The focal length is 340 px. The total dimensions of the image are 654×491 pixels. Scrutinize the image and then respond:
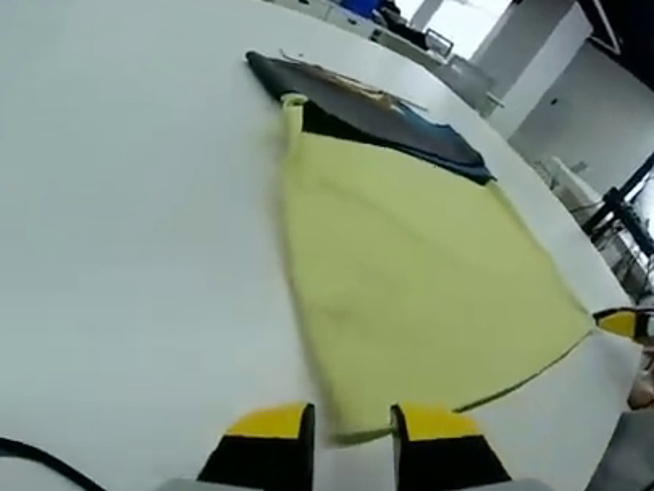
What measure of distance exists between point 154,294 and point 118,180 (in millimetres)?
80

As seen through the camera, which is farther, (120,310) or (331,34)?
(331,34)

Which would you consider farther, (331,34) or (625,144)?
(625,144)

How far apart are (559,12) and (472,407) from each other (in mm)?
4814

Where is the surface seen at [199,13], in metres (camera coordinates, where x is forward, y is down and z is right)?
(0.468, -0.408, -0.230)

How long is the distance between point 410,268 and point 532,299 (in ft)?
0.498

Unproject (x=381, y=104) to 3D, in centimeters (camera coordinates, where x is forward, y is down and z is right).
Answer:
(43.2, -19.3, 7.2)

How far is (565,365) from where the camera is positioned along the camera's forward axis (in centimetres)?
23.3

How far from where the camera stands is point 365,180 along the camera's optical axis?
0.881 ft

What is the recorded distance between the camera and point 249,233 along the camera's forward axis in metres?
0.181

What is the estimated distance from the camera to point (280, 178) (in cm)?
22.7

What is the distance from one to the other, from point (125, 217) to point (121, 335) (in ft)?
0.214

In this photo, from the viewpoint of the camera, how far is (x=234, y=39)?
1.364ft

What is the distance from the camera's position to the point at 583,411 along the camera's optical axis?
201 mm

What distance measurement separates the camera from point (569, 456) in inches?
6.33

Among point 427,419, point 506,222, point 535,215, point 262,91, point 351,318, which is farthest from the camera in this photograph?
point 535,215

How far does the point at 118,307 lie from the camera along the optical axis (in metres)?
0.120
